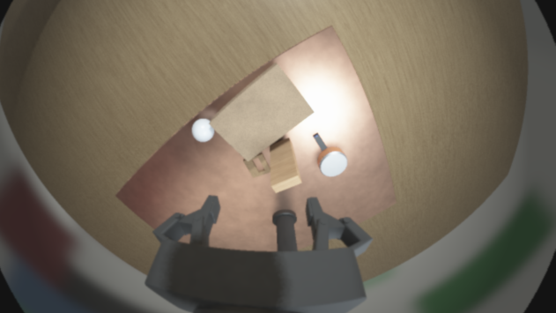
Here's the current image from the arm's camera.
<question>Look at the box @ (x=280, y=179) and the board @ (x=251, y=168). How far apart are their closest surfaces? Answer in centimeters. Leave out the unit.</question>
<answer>2.7</answer>
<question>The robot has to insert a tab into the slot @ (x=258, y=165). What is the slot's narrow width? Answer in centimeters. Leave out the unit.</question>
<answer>2.0</answer>
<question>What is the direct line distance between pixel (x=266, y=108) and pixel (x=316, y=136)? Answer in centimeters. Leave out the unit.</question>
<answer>16.3</answer>
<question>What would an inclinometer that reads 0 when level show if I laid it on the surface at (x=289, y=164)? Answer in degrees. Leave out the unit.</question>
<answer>89</answer>
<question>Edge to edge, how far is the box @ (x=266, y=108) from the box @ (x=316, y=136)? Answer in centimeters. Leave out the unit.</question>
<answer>7.4</answer>
